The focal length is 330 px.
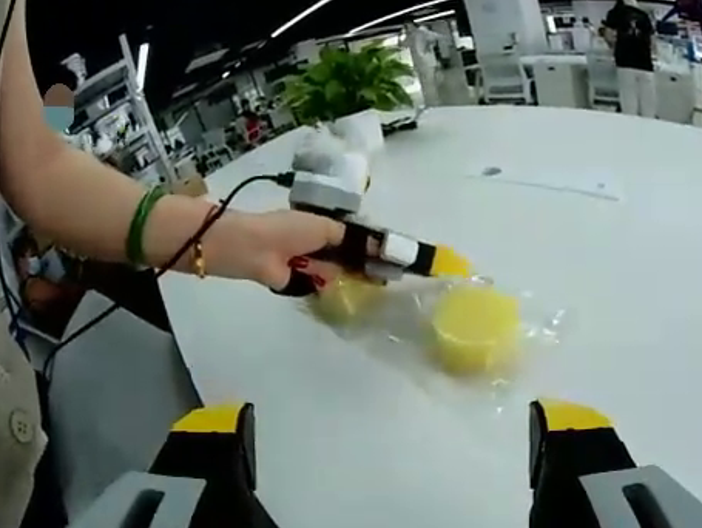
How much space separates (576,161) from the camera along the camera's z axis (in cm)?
49.1

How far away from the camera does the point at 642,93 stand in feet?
4.887

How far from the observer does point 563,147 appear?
55.9 cm

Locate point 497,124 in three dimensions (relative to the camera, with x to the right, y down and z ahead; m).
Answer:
(0.409, -0.404, 0.802)

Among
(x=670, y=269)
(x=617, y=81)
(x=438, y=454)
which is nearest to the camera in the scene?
(x=438, y=454)

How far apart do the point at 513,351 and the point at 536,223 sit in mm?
218

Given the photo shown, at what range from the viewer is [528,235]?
374 millimetres

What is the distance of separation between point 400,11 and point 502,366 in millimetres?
6019

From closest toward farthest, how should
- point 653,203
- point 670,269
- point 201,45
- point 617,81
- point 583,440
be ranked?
1. point 583,440
2. point 670,269
3. point 653,203
4. point 617,81
5. point 201,45

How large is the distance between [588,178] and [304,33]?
6190mm

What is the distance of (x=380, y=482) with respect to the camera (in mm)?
207

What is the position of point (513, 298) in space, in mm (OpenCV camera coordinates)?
(140, 31, 257)

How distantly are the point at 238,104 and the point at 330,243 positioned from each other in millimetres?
6198

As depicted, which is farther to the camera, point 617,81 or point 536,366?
point 617,81

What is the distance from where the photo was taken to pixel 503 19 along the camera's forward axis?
3628mm

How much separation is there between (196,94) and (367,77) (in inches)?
226.94

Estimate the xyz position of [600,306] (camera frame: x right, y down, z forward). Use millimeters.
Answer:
(241, 42, 247)

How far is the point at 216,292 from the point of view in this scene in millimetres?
540

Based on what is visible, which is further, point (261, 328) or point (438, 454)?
point (261, 328)

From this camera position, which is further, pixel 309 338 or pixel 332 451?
pixel 309 338

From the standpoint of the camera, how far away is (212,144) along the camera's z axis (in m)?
5.364

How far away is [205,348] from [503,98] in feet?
11.273

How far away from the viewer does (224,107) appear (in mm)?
5238
